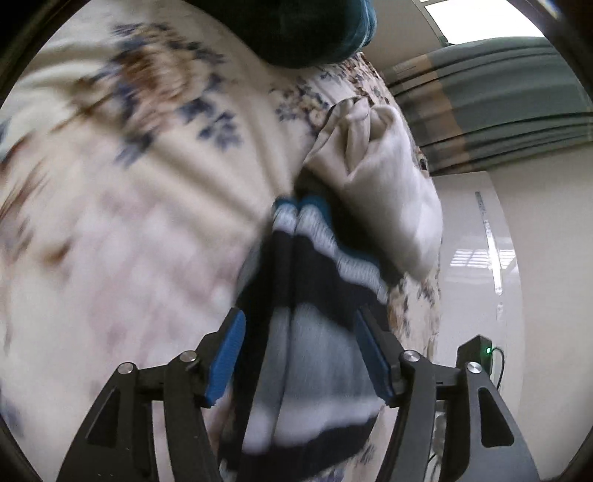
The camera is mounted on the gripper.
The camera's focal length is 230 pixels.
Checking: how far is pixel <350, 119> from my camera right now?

Approximately 264mm.

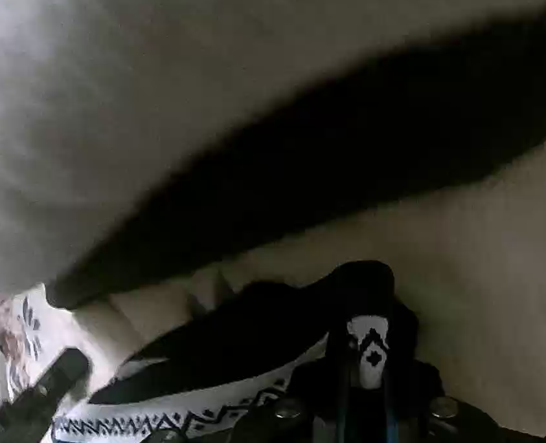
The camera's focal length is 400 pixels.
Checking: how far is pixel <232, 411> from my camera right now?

Approximately 116mm.

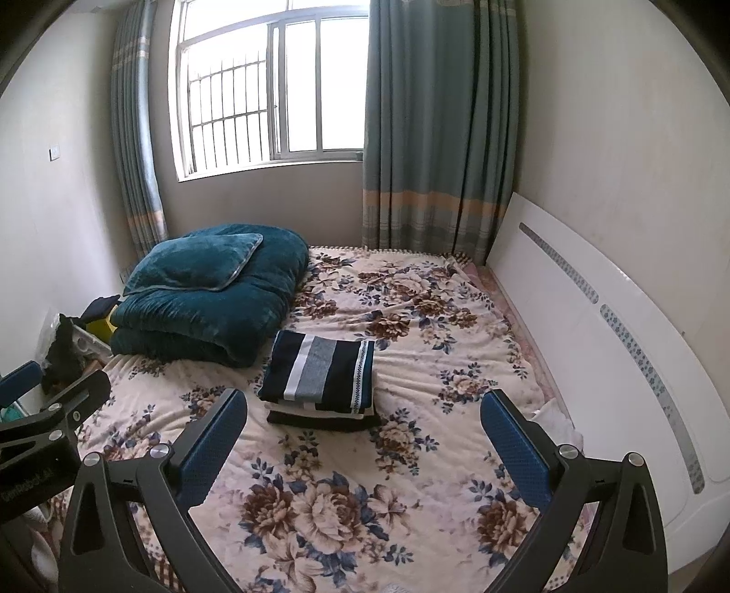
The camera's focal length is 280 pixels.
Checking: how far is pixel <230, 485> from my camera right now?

Approximately 552mm.

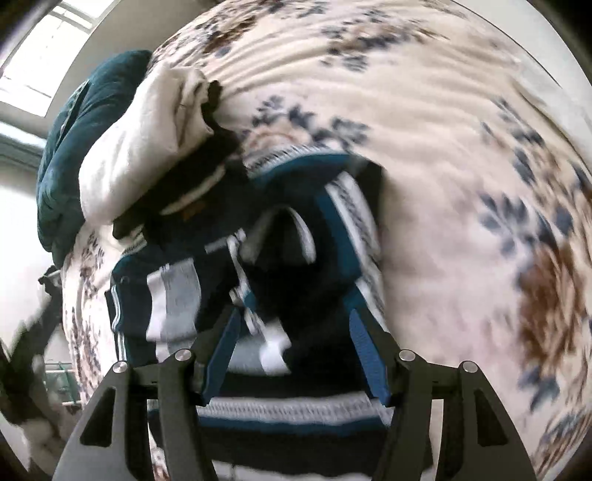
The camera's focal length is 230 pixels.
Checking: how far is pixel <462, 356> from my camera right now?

Approximately 150mm.

